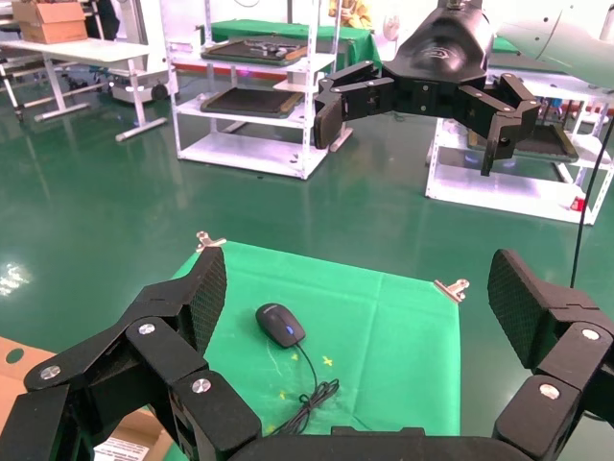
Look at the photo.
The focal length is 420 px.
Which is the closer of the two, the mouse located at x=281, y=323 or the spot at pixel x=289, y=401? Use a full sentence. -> Depth-wise, of the mouse located at x=281, y=323 and the spot at pixel x=289, y=401, the nearer is the spot at pixel x=289, y=401.
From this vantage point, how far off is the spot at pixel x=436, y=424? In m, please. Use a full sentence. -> Measured from the camera, the spot at pixel x=436, y=424 is 0.633 m away.
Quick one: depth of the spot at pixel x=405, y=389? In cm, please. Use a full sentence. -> The spot at pixel x=405, y=389 sits 68.4 cm from the camera.
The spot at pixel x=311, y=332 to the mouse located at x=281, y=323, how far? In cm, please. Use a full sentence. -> In the real scene, the spot at pixel x=311, y=332 and the mouse located at x=281, y=323 are separated by 6.5 cm, point to point.
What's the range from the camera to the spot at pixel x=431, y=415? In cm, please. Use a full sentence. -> The spot at pixel x=431, y=415 appears at a camera distance of 64.4 cm.
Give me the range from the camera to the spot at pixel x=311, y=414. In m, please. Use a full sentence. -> The distance between the lens and the spot at pixel x=311, y=414 is 0.643 m.
